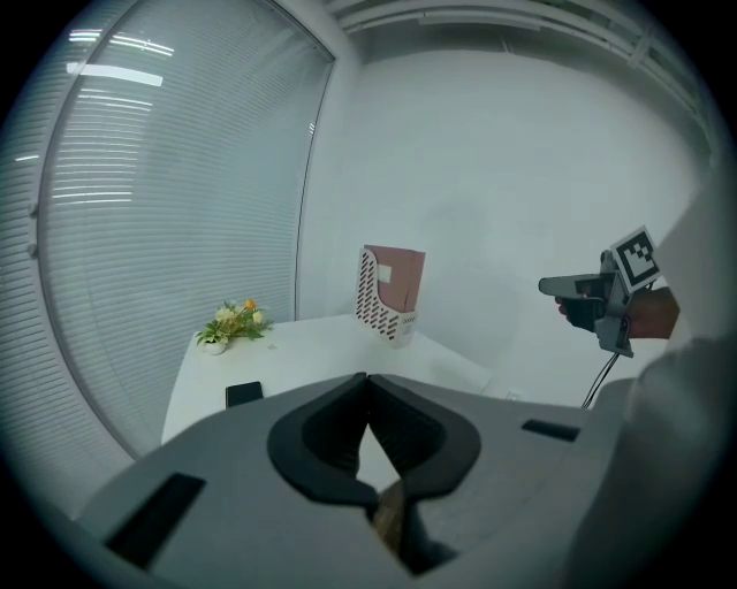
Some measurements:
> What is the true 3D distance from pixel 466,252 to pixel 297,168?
97.9 centimetres
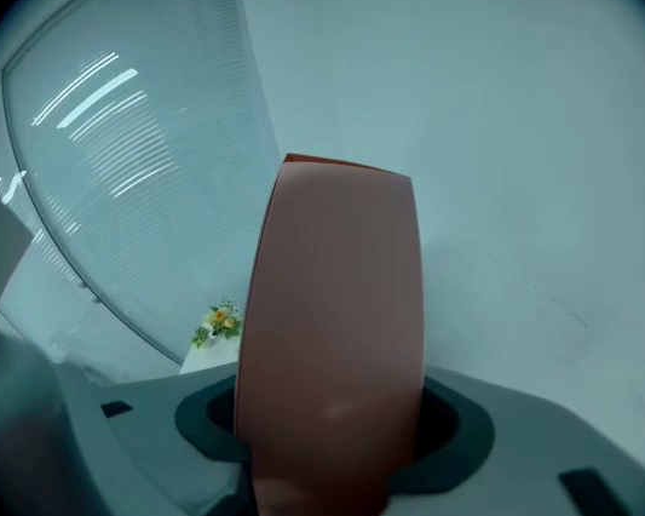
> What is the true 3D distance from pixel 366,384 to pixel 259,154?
78.4 centimetres
